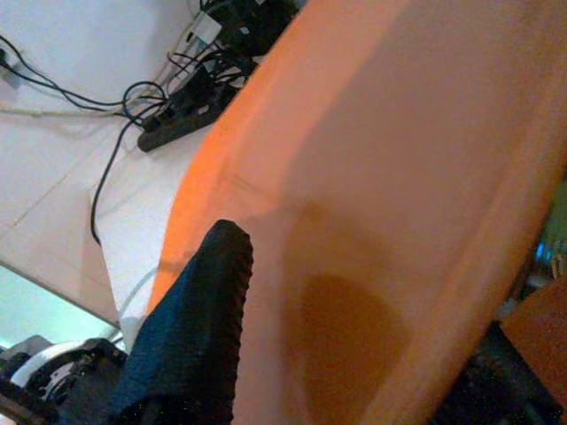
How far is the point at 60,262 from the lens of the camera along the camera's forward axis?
78.9cm

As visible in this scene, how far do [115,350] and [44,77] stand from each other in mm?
647

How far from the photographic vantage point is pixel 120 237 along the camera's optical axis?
0.51m

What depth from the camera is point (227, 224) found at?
97 millimetres

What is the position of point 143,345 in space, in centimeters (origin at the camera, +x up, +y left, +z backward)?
(-2.5, 2.5, -6.6)

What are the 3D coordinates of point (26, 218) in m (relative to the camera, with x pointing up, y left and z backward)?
(-0.016, 0.526, -0.730)

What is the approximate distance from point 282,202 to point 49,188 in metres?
0.75

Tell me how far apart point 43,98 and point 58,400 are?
669mm

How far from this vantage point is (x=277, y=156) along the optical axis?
0.17 meters

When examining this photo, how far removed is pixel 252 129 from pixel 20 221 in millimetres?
748

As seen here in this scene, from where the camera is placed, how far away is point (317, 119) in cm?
15.7

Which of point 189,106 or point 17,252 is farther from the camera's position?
point 17,252

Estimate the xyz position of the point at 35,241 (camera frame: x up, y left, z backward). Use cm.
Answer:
(-6.6, 52.2, -75.4)

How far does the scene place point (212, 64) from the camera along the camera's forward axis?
2.012 ft

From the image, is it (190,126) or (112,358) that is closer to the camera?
(112,358)

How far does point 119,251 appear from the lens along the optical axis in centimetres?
48.5

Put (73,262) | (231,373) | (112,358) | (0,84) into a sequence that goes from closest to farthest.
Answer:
1. (231,373)
2. (112,358)
3. (0,84)
4. (73,262)

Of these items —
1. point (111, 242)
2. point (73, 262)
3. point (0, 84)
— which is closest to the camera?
point (111, 242)

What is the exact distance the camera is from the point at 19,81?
0.65 meters

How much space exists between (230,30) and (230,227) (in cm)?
66.5

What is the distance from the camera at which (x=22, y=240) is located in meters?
0.74

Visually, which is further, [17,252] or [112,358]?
[17,252]

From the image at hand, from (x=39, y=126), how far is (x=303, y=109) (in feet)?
2.36
